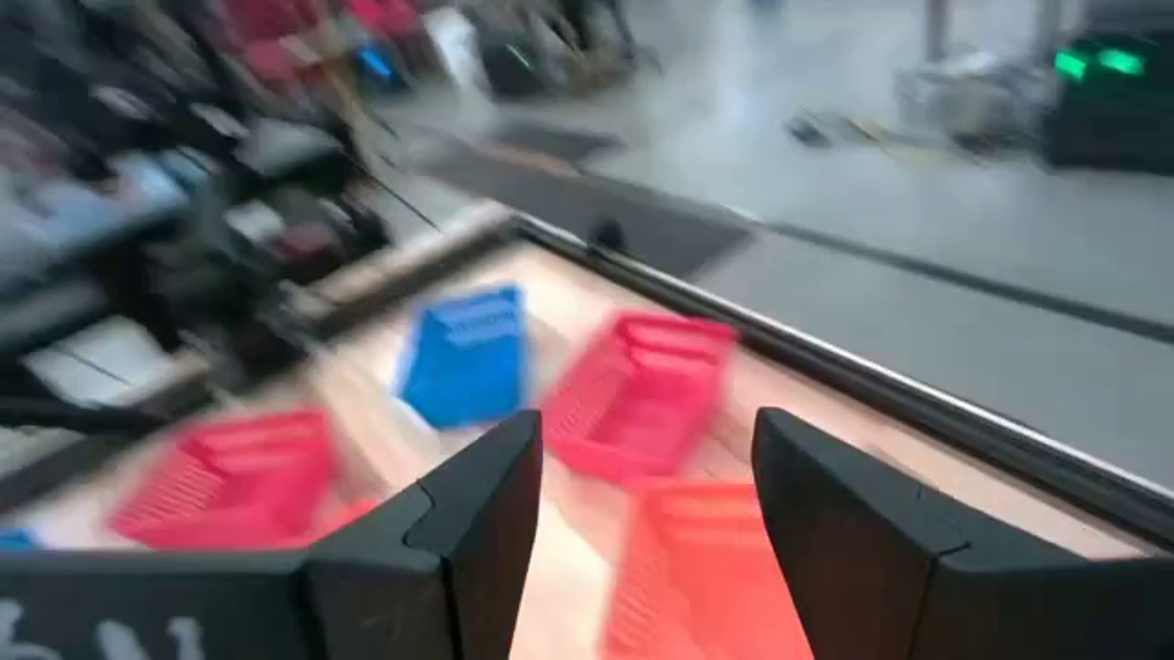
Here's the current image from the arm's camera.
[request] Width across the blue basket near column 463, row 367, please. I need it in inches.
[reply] 5.2
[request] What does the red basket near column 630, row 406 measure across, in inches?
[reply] 6.3
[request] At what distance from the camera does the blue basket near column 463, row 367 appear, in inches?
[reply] 25.8
